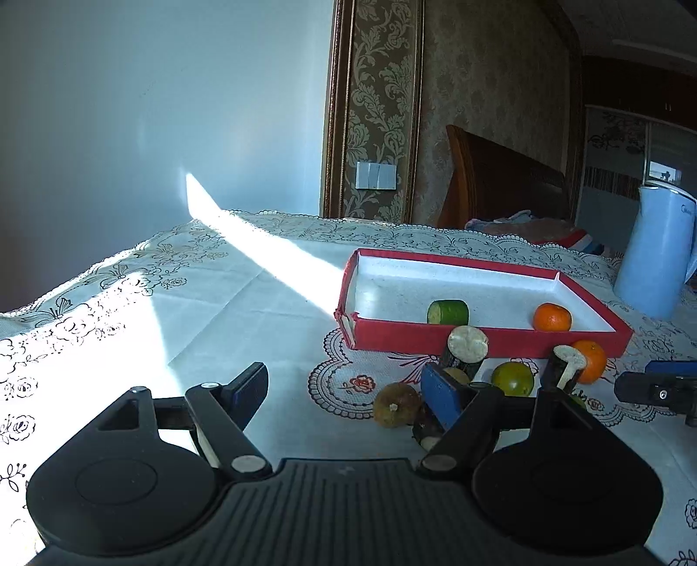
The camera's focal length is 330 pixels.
**Question:** Can you tell how far pixel [287, 80] is from the camera? Measure in inches.
**Answer:** I'd say 31.6in.

**Question:** Nearer to camera: pixel [461, 181], or pixel [497, 300]?
**Answer:** Going with pixel [497, 300].

**Question:** depth of pixel [368, 175]
Measure in inches.
**Answer:** 40.0in, roughly.

**Question:** Give the 3D distance separating pixel [368, 175] and pixel [380, 66]. Measure in inches.
**Answer:** It comes to 15.3in.

**Question:** In this picture, how far from the camera is pixel [439, 278]? Measure in inches.
**Answer:** Somewhere near 16.8in.

**Question:** Camera-to-pixel [380, 66] range? Measure in inches.
**Answer:** I'd estimate 35.1in.

